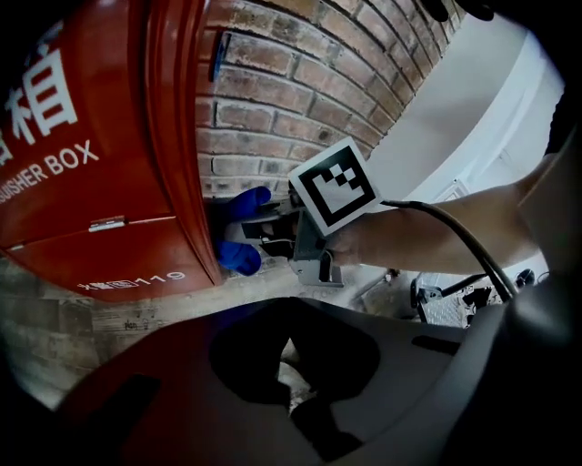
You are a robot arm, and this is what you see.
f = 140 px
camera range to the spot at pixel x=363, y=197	10.9 centimetres.
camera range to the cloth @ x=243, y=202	18.1 centimetres.
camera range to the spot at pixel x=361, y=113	26.5 centimetres.
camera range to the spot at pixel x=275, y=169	35.5 centimetres.
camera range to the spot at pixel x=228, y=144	24.5 centimetres.
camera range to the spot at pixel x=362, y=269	55.6 centimetres.
